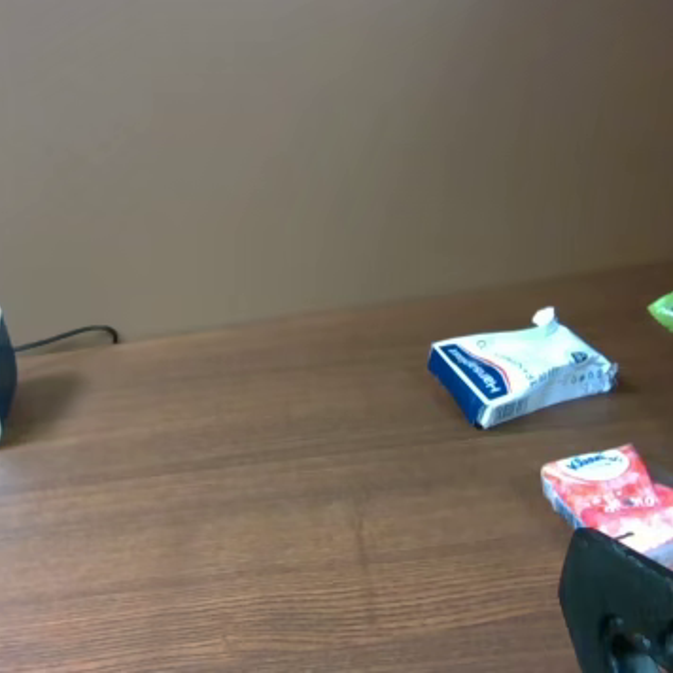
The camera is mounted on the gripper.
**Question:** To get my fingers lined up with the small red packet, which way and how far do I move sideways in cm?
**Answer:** 17.6 centimeters right

